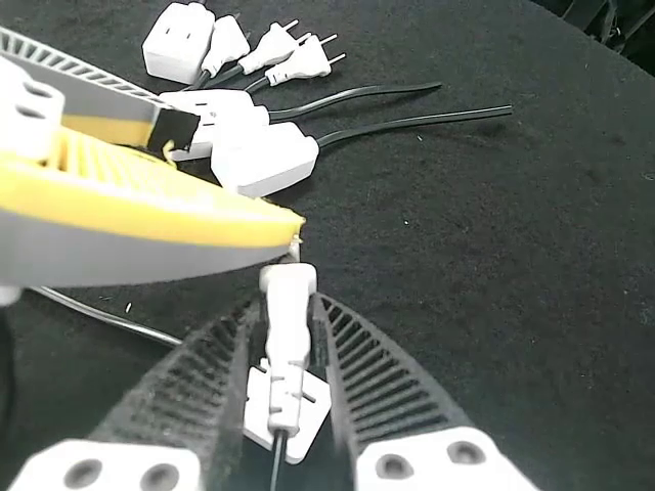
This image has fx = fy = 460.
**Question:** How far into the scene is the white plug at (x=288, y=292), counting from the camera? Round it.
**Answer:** 12 centimeters

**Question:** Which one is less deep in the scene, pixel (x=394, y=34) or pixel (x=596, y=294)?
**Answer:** Pixel (x=596, y=294)

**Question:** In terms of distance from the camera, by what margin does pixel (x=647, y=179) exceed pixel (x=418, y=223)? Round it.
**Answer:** 4 centimeters

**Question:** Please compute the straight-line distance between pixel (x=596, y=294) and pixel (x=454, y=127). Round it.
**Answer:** 12 centimeters

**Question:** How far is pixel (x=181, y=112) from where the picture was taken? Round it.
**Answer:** 14 centimeters

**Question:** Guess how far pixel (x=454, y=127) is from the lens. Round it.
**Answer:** 29 centimeters

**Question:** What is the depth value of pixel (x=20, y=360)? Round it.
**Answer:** 19 centimeters

